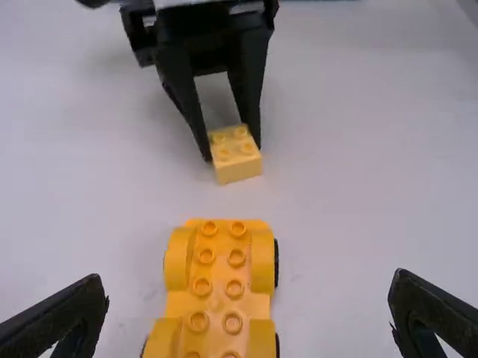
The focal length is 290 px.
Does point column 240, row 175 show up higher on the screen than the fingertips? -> yes
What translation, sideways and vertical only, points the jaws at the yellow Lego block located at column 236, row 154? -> left: 0.3in; up: 0.0in
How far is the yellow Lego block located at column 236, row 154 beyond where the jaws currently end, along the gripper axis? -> ~4.7in
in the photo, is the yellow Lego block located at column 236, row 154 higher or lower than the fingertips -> higher
